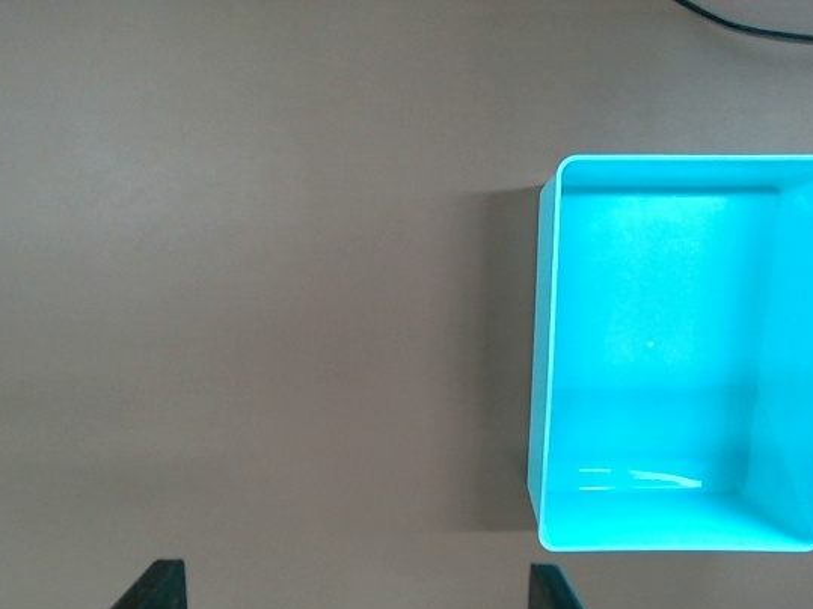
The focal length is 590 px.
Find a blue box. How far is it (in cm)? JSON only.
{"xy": [697, 278], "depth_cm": 54.6}
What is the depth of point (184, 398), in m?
0.57
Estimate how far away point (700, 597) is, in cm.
60.8
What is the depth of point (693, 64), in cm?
51.1
